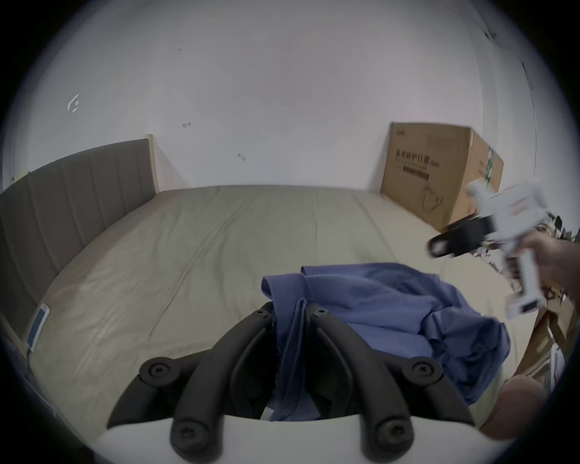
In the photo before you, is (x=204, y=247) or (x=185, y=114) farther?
(x=185, y=114)

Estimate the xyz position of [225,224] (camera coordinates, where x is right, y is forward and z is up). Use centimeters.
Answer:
(-20.5, 51.7, 2.7)

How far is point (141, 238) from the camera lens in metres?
0.41

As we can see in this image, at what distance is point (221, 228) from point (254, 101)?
0.75 meters

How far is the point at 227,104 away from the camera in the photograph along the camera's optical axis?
2.408ft

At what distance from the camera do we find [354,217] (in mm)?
619

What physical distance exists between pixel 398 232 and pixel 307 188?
22.30 inches

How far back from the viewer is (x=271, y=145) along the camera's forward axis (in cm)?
88.5

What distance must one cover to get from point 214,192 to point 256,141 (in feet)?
1.22

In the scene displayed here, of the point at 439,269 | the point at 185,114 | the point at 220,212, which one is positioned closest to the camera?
the point at 439,269

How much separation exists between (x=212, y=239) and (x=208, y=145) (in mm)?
708

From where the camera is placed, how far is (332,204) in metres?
0.74

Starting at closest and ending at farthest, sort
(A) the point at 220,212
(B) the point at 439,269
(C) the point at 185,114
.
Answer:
1. (B) the point at 439,269
2. (A) the point at 220,212
3. (C) the point at 185,114

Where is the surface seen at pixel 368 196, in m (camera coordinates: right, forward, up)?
(0.464, 0.933, 0.217)

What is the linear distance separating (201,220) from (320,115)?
32.91 inches

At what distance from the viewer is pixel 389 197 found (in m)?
0.99

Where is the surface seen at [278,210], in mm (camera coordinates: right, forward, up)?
(-45, 631, 82)

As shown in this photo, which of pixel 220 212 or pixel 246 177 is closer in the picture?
pixel 220 212

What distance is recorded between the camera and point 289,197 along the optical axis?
785 millimetres

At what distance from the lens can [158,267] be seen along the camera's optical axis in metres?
0.32

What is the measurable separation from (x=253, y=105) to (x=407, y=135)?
891 millimetres

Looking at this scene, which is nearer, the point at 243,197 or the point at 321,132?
the point at 243,197

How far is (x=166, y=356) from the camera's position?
0.16 m
